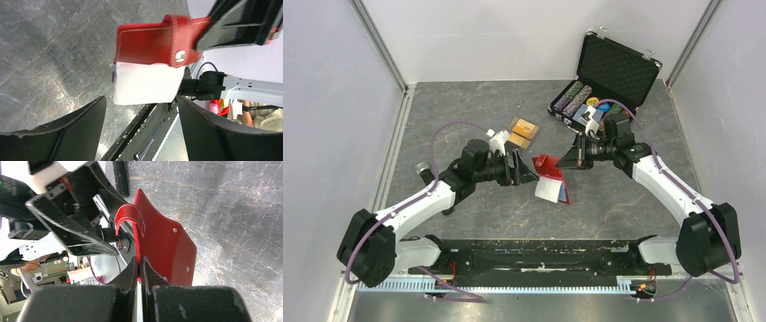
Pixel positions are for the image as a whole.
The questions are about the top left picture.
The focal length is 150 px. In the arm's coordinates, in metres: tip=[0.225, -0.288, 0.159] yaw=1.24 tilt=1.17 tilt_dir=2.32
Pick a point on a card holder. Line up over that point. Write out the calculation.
Card holder: pixel (147, 44)
Where the gripper would land: (77, 95)
Error right in the image ≈ -0.010 m (measured parallel to the ground, though from here the point appears right of the landing spot)
Error up in the image ≈ 0.051 m
Image right, in the arm's axes = (cos(yaw), sin(yaw)) = (cos(1.24), sin(1.24)) = (0.325, 0.946)
Image up, in the arm's axes = (-sin(yaw), cos(yaw)) = (-0.946, 0.325)
Move = error right * image right + error up * image up = -0.010 * (0.325, 0.946) + 0.051 * (-0.946, 0.325) = (-0.051, 0.007) m
Target = tip + move = (0.225, -0.288) + (-0.051, 0.007) = (0.174, -0.281) m
Distance to move = sqrt((-0.051)^2 + 0.007^2) = 0.051 m
Lined up to begin with (within 0.02 m)? 0.051 >= 0.02, so no
